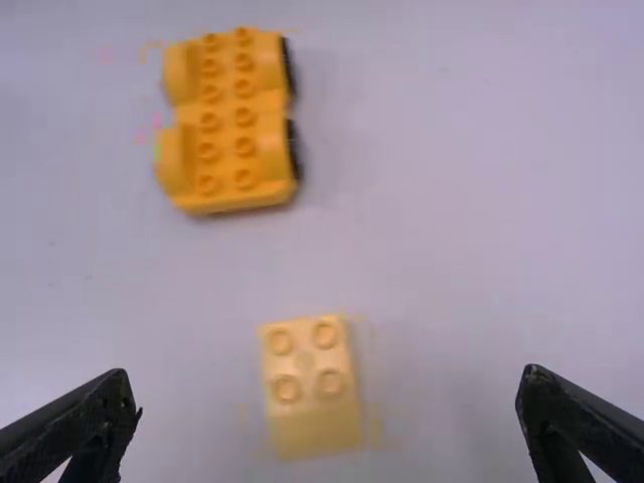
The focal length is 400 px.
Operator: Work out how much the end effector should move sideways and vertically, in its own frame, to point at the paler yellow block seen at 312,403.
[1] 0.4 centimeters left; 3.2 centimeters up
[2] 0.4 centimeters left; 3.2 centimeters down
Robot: 2
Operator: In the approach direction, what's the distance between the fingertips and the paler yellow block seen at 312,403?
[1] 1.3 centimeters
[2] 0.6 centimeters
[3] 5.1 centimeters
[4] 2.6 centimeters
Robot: 4
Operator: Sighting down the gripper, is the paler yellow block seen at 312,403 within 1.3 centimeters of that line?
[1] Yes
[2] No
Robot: 2
